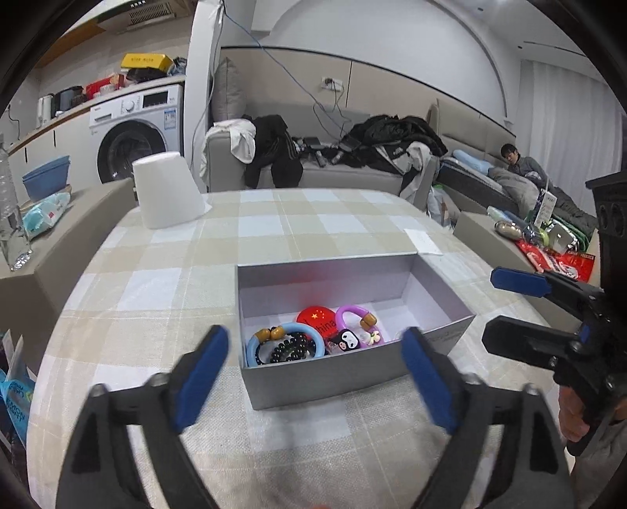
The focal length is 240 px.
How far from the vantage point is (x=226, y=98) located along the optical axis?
105.0 cm

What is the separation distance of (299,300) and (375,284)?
8.0 cm

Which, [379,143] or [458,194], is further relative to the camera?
[458,194]

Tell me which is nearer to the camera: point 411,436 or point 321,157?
point 411,436

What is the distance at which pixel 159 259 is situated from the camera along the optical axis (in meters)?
0.284

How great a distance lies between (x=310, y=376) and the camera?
0.437 feet

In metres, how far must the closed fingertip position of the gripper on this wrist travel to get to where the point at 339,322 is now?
0.068

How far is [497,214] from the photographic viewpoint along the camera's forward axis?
1.517 feet

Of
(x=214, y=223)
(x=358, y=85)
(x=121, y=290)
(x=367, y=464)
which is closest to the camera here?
(x=367, y=464)

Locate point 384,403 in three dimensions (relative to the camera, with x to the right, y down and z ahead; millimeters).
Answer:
(56, 108, 164)

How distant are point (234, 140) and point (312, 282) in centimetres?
98.9

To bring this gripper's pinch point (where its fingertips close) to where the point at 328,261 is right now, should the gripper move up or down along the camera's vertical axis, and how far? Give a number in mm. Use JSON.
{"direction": "up", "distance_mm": 40}

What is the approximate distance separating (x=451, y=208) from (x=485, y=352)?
171.0 centimetres

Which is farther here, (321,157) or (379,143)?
(379,143)

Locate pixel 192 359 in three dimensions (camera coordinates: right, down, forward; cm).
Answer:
(-4.4, 3.4, 7.7)

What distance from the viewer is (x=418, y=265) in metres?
0.237

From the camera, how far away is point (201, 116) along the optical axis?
999 millimetres

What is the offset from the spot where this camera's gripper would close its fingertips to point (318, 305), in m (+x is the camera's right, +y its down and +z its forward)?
(0.005, 0.003, 0.108)

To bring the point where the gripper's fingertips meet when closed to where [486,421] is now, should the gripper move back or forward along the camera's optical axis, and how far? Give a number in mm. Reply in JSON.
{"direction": "back", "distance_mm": 85}

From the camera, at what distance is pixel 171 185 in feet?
1.099

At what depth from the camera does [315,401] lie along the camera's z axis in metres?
0.163

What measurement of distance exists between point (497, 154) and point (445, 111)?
3.341ft

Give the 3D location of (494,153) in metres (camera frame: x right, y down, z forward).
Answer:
(2.145, -1.348, 2.019)

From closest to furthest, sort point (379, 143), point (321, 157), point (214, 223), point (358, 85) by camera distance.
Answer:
point (214, 223) < point (321, 157) < point (379, 143) < point (358, 85)

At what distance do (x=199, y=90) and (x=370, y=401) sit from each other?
1.422 metres

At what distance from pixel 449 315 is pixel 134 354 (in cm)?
29.3

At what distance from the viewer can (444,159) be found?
1.828 metres
